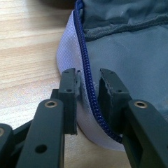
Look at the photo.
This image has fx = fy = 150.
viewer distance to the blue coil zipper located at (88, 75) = 8.2 centimetres.
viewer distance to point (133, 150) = 6.8 centimetres.
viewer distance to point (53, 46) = 13.6 centimetres.
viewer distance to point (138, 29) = 15.5 centimetres.
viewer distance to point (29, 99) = 11.2 centimetres.
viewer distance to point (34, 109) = 11.0 centimetres.
